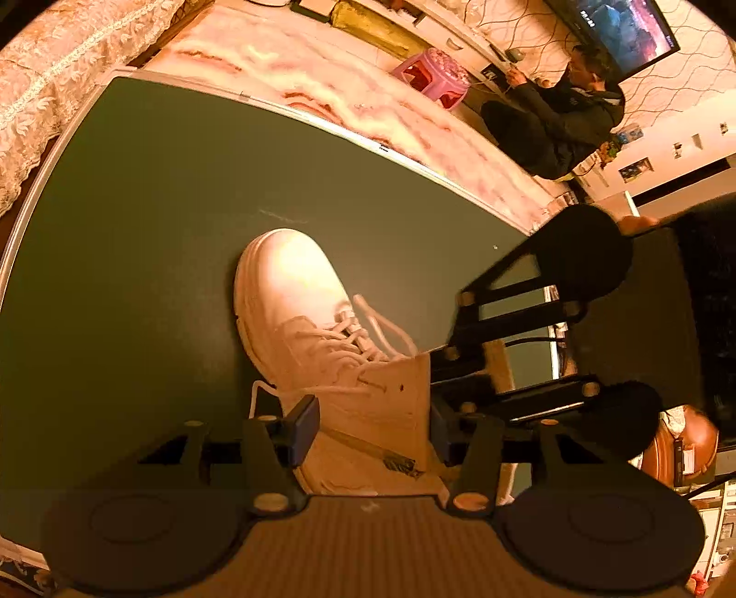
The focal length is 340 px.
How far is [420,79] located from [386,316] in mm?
1416

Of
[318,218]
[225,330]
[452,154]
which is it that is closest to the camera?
[225,330]

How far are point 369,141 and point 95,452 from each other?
1.762 ft

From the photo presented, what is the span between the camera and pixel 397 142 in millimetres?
546

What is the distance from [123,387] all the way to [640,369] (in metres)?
0.371

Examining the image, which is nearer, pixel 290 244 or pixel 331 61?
pixel 290 244

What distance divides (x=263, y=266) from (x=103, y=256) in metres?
0.170

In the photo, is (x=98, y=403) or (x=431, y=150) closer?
(x=98, y=403)

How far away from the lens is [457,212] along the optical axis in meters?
0.565

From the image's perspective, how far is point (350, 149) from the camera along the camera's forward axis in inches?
18.10

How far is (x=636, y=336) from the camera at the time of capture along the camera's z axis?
119 mm

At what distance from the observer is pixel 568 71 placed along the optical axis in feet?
3.581

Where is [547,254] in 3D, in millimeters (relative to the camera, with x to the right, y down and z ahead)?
(79, -29, 139)

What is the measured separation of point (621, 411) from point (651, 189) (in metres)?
3.003

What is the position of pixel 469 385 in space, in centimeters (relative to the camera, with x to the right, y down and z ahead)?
(4.8, 3.4, 16.3)

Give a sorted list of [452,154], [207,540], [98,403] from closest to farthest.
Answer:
[207,540] → [98,403] → [452,154]

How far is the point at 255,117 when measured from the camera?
1.257ft

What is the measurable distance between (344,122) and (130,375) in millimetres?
472

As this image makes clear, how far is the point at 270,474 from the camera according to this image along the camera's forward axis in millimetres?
66

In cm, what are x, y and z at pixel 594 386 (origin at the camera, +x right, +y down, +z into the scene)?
(10.1, 3.1, 13.0)

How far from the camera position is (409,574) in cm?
4.1

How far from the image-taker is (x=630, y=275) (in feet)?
0.391

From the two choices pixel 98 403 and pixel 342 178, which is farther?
pixel 342 178
